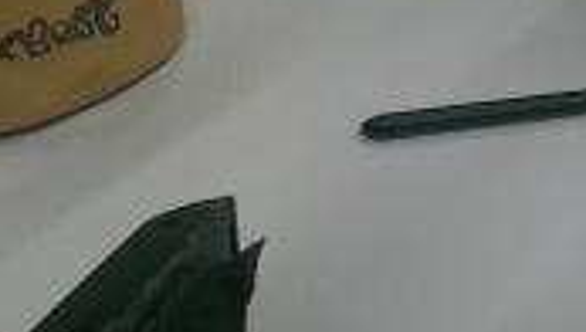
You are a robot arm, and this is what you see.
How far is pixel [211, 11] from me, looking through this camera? Approximately 0.268m
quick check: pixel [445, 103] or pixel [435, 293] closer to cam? Pixel [435, 293]
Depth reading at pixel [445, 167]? Approximately 0.215m
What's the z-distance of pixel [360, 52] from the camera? Approximately 0.249m
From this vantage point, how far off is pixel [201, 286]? Approximately 0.083m
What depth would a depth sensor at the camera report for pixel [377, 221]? Approximately 0.206m
